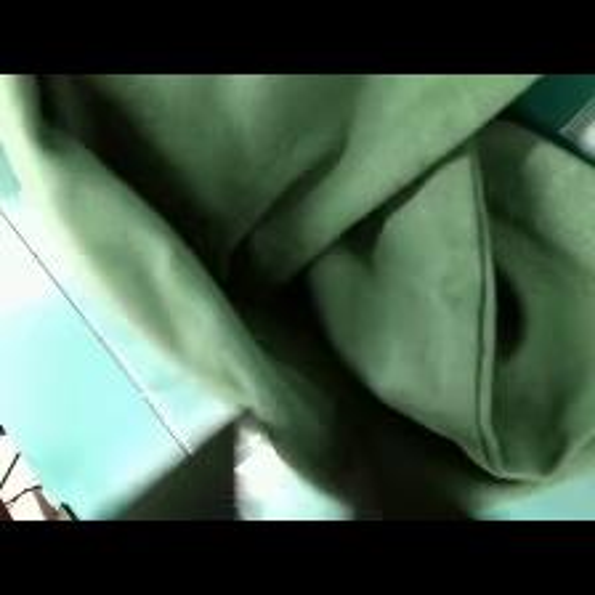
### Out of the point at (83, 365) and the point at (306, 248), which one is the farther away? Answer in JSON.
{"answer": "point at (83, 365)"}

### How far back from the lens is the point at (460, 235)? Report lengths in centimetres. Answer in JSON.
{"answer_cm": 14.6}

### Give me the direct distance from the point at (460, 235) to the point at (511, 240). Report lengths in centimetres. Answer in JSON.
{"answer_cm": 1.6}

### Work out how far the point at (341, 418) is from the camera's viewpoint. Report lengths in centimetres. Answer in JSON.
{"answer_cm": 14.8}

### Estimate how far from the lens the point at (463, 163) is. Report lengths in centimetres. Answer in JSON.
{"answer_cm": 14.6}

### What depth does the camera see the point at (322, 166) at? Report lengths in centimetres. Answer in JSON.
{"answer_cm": 15.7}

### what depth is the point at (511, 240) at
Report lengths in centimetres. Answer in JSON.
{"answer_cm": 15.1}

